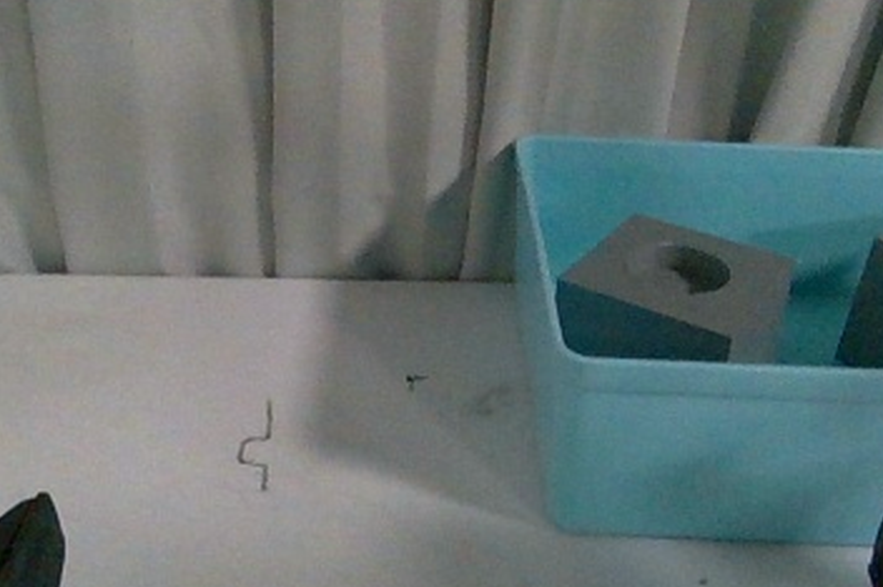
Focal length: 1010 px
Q: Where is the blue box at 793,447 left-right relative to the gripper fingers, and how far? Answer in a sentence.
A: The horizontal offset in the image from the tool tip to the blue box at 793,447 is 17.7 cm to the right.
Q: With 11 cm more along my pointing direction, would I still be short of the blue box at 793,447? (Y/N)
A: Y.
